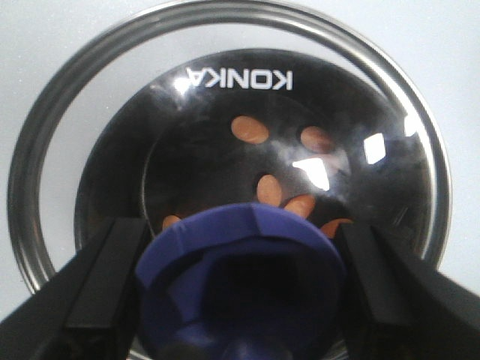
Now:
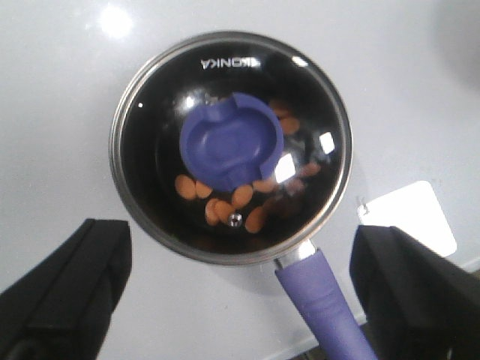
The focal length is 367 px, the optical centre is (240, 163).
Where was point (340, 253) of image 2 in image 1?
hidden
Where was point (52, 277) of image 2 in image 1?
on the gripper
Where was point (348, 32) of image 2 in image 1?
[429, 43]
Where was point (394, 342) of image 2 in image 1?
on the gripper
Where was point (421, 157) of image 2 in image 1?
out of view
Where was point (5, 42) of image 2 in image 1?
out of view
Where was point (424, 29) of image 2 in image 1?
out of view
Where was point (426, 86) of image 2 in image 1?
out of view
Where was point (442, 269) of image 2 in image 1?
on the gripper
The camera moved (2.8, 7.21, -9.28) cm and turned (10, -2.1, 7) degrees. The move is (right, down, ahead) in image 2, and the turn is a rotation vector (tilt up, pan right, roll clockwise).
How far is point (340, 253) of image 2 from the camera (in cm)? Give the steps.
In image 1: hidden, so can't triangulate
Depth by eye ≈ 34.7 cm
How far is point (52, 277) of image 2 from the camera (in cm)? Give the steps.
In image 1: it moves with the camera, so can't triangulate
Depth by eye ≈ 8.0 cm
